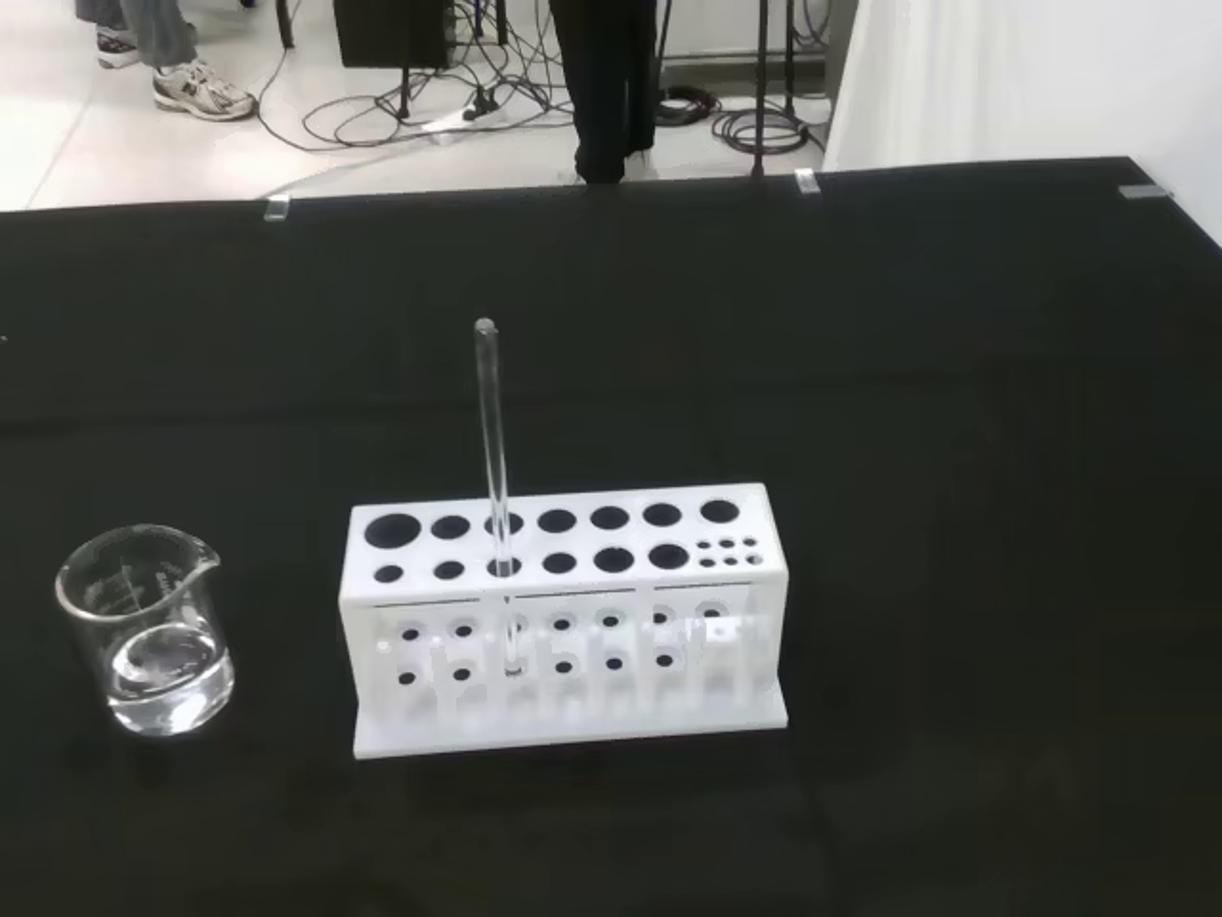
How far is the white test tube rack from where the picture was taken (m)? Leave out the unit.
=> 0.619
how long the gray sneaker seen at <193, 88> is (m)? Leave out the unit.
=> 0.264
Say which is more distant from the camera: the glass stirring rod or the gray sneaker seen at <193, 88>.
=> gray sneaker
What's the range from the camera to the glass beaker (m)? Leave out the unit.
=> 0.632
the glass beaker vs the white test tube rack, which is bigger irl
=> white test tube rack
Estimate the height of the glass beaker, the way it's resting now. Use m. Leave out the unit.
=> 0.093
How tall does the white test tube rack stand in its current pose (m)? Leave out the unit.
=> 0.088
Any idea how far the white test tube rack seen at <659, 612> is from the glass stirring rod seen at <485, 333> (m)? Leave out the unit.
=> 0.204
